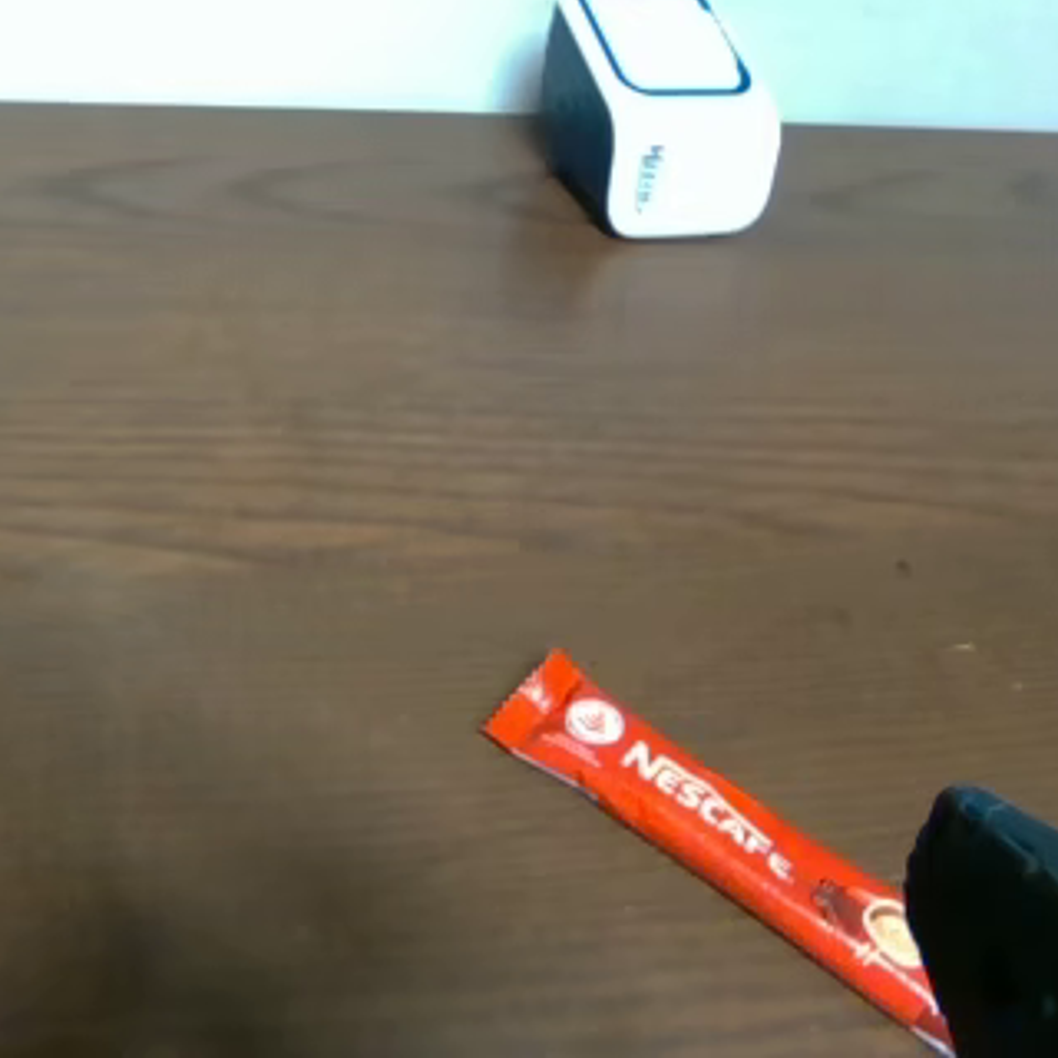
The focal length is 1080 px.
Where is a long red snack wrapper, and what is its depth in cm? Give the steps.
Position in the image: (560, 725)
Edges: (718, 888), (769, 815)
Size in pixels = sqrt((769 - 718)^2 + (888 - 815)^2) = 89 px
True size: about 2.3 cm
Distance from the camera = focal length * true size / size in pixels = 1080 * 2.3 / 89 = 27.9 cm
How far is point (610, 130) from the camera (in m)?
0.484
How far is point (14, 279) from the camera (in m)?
0.434
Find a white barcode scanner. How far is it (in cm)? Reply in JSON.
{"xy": [662, 130], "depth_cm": 48.1}
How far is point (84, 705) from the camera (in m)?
0.283
